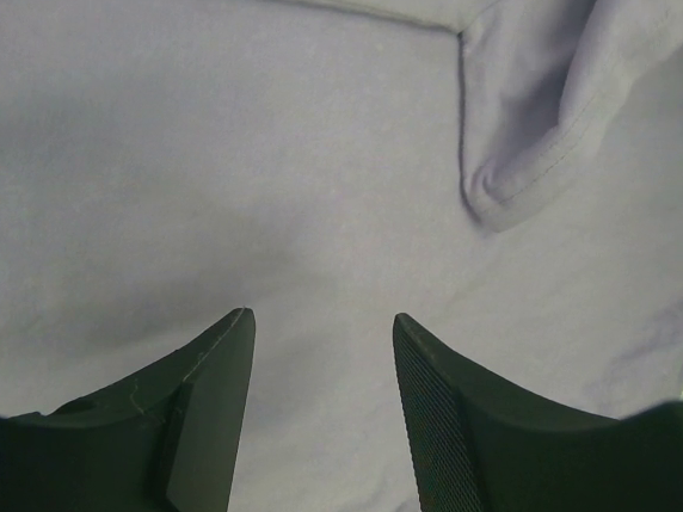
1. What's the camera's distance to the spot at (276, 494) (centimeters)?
23.1 centimeters
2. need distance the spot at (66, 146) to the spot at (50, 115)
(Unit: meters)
0.010 meters
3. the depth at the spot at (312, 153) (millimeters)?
182 millimeters
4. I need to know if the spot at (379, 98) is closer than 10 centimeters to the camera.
no
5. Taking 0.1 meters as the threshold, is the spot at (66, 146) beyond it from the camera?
yes
